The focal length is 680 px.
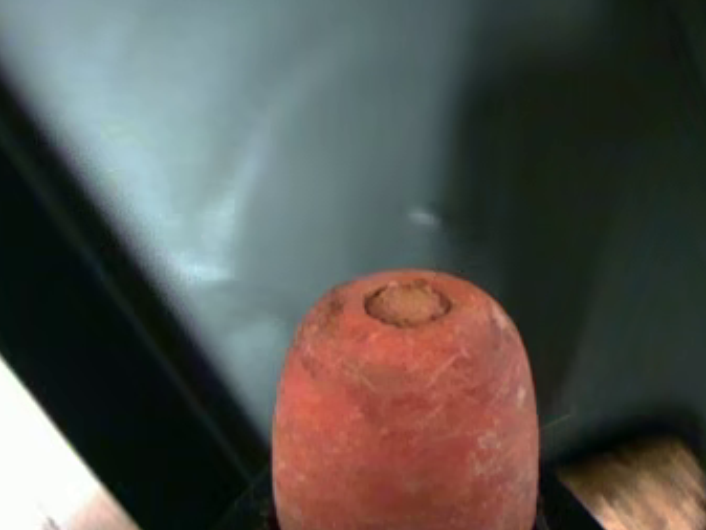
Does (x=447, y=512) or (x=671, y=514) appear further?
(x=671, y=514)

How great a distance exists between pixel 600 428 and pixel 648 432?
15mm

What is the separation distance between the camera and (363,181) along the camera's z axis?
0.177 m

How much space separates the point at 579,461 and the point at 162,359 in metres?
0.124

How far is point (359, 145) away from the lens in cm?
17.5

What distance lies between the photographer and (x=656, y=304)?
18.8 cm

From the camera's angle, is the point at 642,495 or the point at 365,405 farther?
the point at 642,495

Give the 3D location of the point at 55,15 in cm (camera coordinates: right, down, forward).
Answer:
(-7.0, -5.9, 16.6)

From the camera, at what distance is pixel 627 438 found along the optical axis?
0.200m

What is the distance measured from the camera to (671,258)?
18.4 cm

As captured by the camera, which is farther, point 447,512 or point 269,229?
point 269,229

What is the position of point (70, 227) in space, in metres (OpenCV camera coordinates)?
(-0.072, -0.010, 0.181)

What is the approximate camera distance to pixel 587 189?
17.8 centimetres

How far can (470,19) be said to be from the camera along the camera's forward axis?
166 mm

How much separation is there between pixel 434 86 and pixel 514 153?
27 millimetres

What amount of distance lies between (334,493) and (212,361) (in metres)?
0.129

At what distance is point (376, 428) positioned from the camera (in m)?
0.065

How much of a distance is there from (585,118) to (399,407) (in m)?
0.133

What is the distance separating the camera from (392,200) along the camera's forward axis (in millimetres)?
179

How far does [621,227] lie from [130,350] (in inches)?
5.40

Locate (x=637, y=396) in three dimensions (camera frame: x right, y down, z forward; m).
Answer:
(0.085, 0.039, 0.196)
